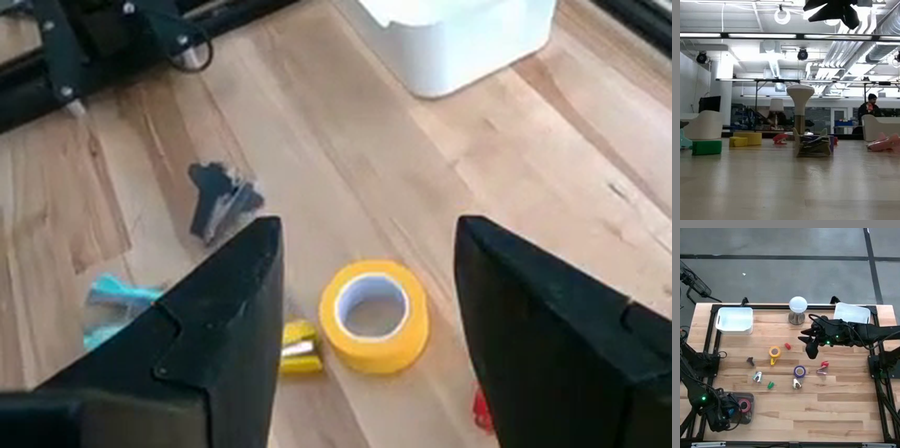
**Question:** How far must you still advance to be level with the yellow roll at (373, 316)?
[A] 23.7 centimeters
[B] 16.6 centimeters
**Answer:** A

